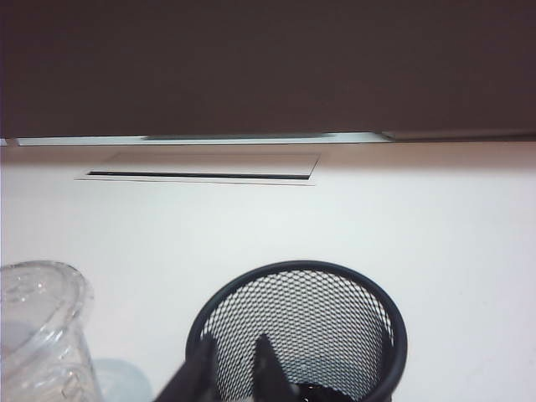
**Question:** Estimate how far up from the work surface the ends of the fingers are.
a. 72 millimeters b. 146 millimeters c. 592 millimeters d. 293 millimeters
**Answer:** b

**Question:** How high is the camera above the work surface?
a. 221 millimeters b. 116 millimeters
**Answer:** a

